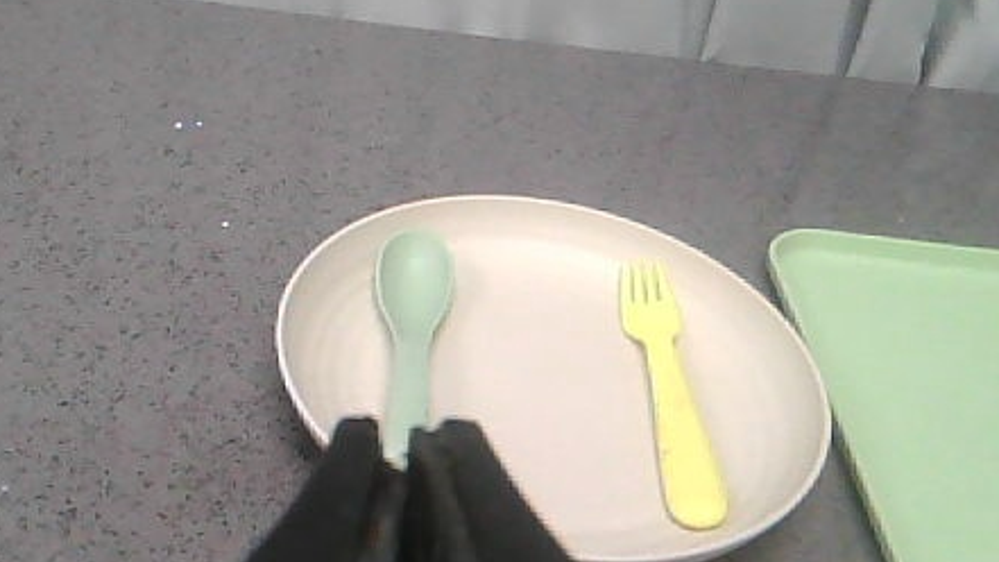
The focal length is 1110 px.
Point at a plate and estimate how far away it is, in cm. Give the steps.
Location: (535, 361)
Opposite edges: (310, 251), (809, 489)
Span in pixels = sqrt((809 - 310)**2 + (489 - 251)**2) = 553 px
Physical span ~ 22.3 cm
Distance = focal length * physical span / span in pixels = 1110 * 22.3 / 553 = 44.8 cm
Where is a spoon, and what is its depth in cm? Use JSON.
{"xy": [413, 266], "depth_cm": 50.3}
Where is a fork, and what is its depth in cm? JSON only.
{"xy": [696, 497], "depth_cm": 41.7}
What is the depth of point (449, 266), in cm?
50.9
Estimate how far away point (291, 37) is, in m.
0.75
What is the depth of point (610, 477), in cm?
43.5
